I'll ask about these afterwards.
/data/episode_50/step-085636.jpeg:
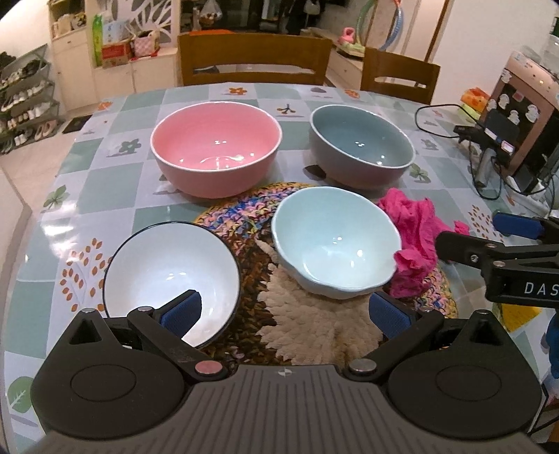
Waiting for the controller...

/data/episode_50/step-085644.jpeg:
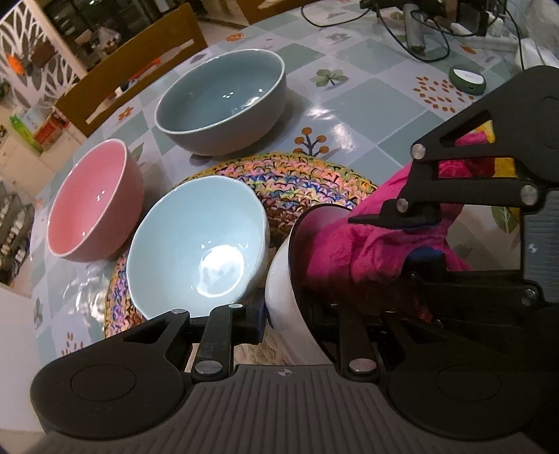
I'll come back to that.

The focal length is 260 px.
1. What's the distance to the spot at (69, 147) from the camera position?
157.9 cm
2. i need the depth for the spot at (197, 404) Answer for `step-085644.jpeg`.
4.3 cm
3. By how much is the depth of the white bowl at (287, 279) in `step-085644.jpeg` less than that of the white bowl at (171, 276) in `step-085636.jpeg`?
10.5 cm
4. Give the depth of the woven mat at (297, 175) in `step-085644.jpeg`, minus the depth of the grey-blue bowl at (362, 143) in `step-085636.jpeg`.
-14.6 cm
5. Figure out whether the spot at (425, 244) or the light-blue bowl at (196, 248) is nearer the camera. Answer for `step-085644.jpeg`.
the spot at (425, 244)
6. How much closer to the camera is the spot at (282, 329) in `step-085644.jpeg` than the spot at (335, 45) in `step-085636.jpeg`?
248.7 cm
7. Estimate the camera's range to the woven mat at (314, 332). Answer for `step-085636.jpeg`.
22.7 cm
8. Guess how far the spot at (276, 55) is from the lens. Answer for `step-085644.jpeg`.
24.8 cm
